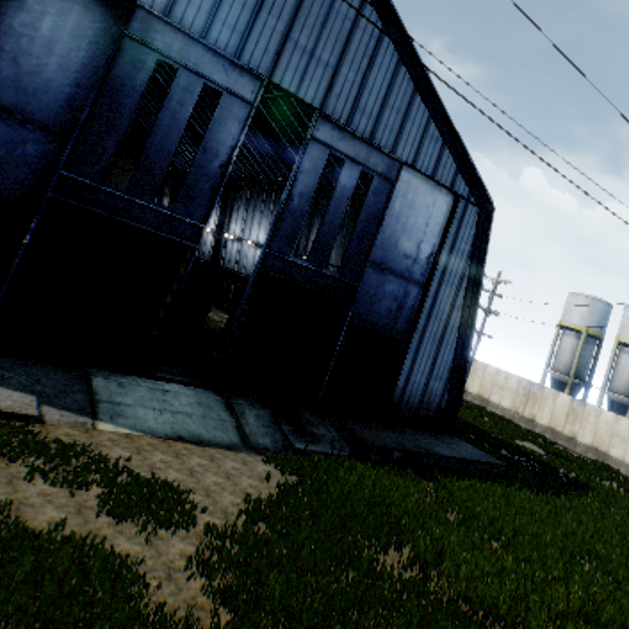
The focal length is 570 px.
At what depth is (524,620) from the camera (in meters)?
12.3

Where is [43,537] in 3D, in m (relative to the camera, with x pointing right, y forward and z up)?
(-3.90, 9.71, -3.15)

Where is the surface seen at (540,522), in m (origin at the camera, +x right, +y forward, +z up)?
(7.87, 20.22, -6.95)

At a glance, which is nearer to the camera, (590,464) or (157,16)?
(157,16)

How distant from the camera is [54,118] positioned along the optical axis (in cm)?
1664

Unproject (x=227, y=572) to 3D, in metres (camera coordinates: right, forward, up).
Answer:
(-1.29, 10.27, -4.01)

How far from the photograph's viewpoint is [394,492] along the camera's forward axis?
58.1 ft

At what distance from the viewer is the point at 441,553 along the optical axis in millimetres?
14221

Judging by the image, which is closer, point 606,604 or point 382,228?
point 606,604

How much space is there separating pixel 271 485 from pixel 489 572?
18.6ft

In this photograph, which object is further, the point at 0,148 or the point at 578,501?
the point at 578,501

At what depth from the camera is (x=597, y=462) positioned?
39.1m

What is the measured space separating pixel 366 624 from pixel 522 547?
308 inches

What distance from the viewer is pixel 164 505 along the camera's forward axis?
12.4 m

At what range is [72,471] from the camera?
1269cm

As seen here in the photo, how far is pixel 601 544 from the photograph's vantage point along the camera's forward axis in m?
19.4

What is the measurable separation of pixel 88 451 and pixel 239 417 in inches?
238

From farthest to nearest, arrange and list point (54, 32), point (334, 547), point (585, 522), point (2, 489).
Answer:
point (585, 522), point (54, 32), point (334, 547), point (2, 489)

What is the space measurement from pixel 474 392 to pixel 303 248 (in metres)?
21.9

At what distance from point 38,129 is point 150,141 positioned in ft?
9.72

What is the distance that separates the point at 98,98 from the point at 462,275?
17.1 m

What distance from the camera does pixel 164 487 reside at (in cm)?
1352

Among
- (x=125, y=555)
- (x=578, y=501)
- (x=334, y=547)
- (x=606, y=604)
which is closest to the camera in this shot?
(x=125, y=555)
